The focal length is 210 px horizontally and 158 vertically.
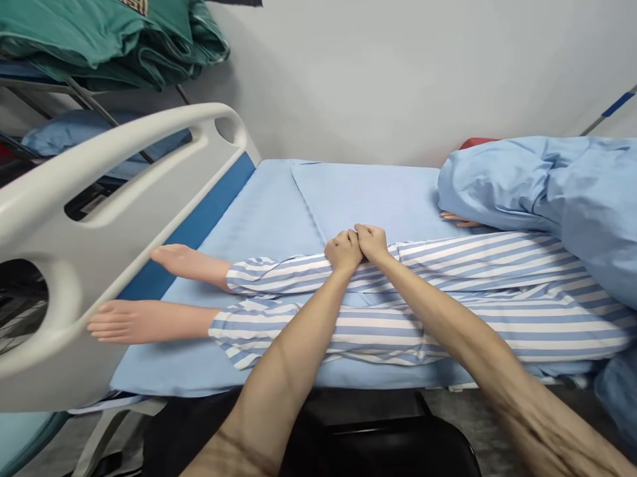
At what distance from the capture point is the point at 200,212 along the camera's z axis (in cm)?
59.6

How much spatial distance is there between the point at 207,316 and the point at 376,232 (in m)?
0.336

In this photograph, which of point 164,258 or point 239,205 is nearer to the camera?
point 164,258

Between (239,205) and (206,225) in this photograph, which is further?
(239,205)

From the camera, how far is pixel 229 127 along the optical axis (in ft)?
2.279

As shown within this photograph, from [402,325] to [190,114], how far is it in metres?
0.740

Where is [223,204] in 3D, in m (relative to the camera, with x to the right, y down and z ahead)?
(-0.262, -0.130, 0.686)

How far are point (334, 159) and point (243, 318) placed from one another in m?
1.148

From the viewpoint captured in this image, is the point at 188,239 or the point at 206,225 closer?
the point at 188,239

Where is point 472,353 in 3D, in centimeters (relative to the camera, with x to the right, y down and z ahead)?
(18.3, 18.2, 20.9)

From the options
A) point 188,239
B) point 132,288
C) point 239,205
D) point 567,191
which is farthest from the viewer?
point 239,205

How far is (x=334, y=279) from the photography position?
1.134 ft

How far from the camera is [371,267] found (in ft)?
1.394

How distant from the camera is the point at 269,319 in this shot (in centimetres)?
37.8

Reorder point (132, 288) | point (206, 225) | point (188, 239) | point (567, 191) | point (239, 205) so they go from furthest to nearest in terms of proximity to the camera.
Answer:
point (239, 205)
point (206, 225)
point (188, 239)
point (132, 288)
point (567, 191)

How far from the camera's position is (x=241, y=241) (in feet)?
1.949

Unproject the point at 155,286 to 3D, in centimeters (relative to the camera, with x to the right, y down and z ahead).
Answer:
(-30.2, 12.4, 48.6)

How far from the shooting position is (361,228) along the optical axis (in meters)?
0.402

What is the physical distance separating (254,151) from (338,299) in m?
0.814

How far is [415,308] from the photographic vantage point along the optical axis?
29.1cm

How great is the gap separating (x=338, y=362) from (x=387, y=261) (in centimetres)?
24.8

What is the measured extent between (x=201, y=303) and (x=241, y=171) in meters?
0.545

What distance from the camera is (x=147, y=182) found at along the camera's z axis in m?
0.469
